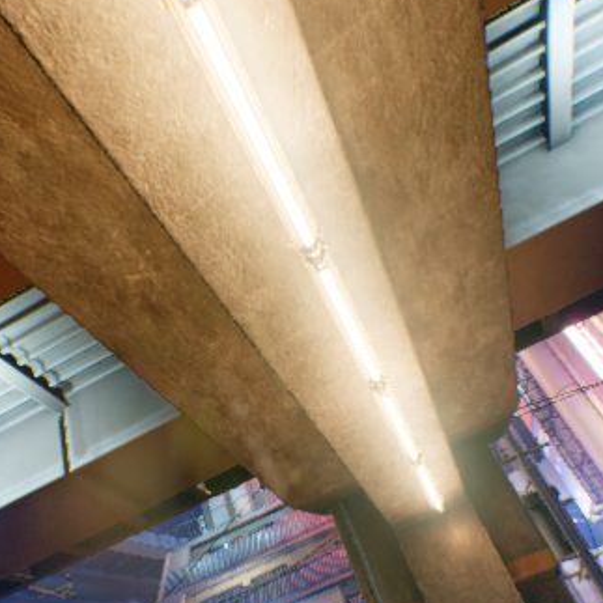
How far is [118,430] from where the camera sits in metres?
9.13

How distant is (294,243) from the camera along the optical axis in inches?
207

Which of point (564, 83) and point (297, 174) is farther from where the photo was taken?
point (564, 83)

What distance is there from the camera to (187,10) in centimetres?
368

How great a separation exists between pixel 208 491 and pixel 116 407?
17.5 feet

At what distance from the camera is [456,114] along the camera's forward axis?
5.77 meters

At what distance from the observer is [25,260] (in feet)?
17.2

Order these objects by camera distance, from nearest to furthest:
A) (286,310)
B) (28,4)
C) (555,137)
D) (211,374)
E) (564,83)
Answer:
(28,4), (286,310), (211,374), (564,83), (555,137)

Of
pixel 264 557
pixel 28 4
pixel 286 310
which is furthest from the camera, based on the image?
pixel 264 557

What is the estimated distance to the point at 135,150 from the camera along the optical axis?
4243 mm

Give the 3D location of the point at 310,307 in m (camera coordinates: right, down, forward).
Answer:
(0.07, 0.10, 5.94)

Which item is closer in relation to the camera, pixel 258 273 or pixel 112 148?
pixel 112 148

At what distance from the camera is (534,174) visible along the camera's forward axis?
9309 millimetres

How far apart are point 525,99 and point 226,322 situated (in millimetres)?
5539

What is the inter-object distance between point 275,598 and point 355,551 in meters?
15.8

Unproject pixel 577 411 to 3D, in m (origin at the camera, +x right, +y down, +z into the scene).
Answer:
(11.22, 4.69, 24.81)

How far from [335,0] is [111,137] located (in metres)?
1.93

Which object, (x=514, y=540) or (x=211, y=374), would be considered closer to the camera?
(x=211, y=374)

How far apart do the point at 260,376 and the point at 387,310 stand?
1.98 meters

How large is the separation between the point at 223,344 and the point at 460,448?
704cm

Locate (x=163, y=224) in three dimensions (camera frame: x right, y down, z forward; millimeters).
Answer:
(-1089, -559, 4721)

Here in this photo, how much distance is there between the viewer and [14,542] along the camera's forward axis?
32.4 feet

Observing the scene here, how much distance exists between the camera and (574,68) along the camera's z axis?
9067 millimetres
